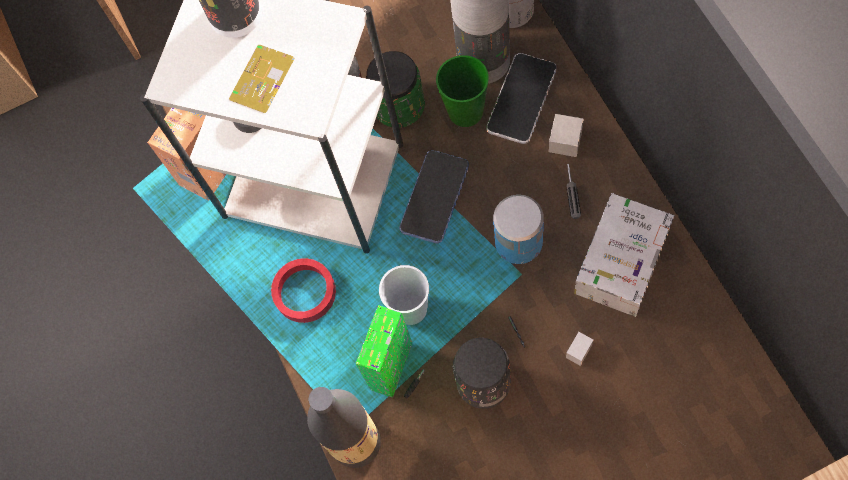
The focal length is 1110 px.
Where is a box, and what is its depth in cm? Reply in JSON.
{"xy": [384, 351], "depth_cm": 152.4}
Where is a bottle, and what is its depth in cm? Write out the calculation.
Location: (343, 427)
Edge pixels: (320, 443), (363, 408)
Span in the image = √((363 − 320)² + (443 − 408)²) = 55 px
Real span ≈ 7.2 cm
Depth = focal length × real span ÷ span in the image = 1110 × 7.2 ÷ 55 = 145.3 cm
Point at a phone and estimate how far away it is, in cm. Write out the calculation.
Location: (521, 98)
Edge pixels: (501, 90), (542, 106)
Span in the image = √((542 − 501)² + (106 − 90)²) = 44 px
Real span ≈ 7.3 cm
Depth = focal length × real span ÷ span in the image = 1110 × 7.3 ÷ 44 = 184.2 cm
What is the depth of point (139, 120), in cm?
260.0
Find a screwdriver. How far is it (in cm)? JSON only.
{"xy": [573, 197], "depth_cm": 174.1}
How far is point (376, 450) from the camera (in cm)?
162.3
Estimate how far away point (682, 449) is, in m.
1.607
